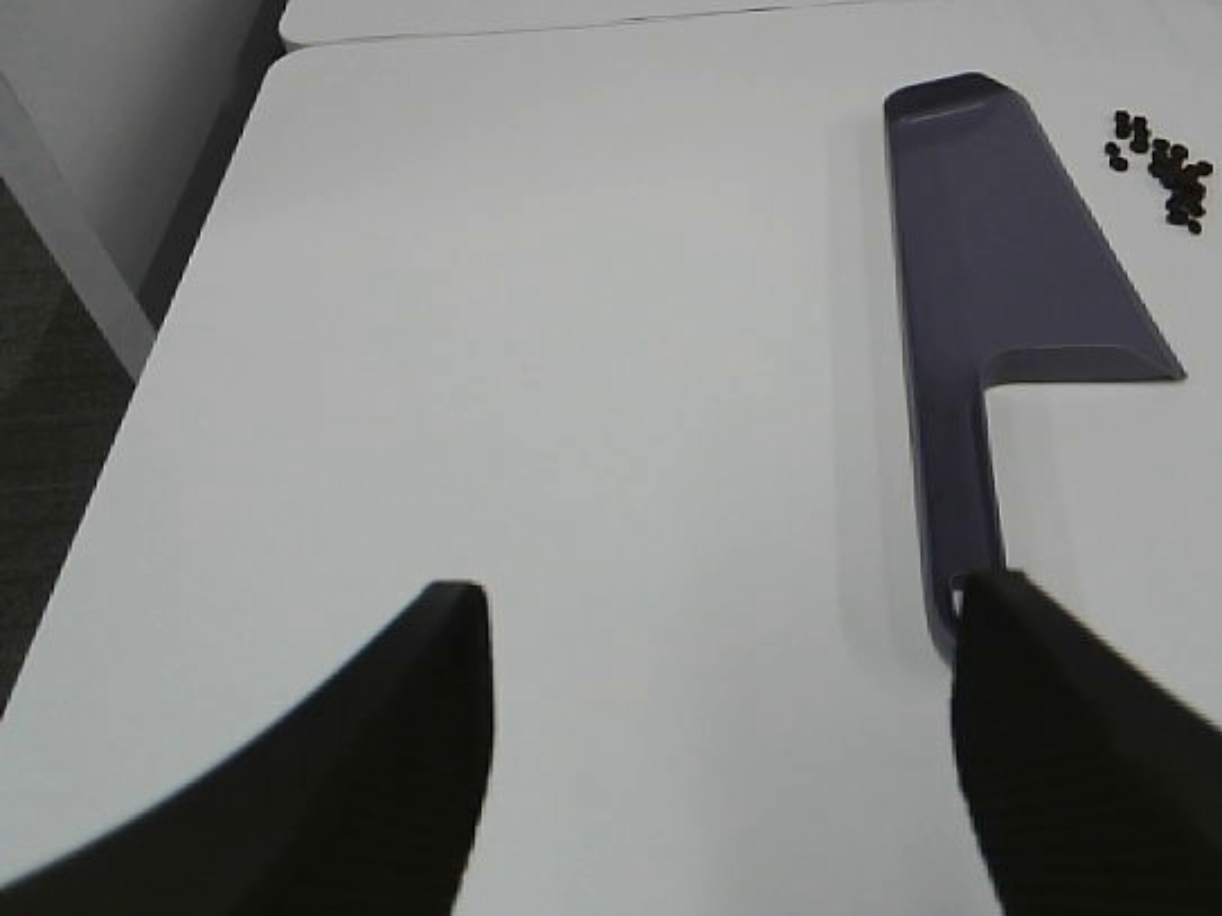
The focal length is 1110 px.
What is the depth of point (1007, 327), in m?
0.471
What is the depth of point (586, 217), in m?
0.531
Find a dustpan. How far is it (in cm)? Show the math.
Location: (995, 282)
Edges: (906, 374), (1170, 350)
Apparent size = √((1170 - 906)² + (374 - 350)²) = 265 px
Real size ≈ 10.9 cm
Depth = focal length × real size / apparent size = 1110 × 10.9 / 265 = 45.7 cm
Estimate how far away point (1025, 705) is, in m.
0.098
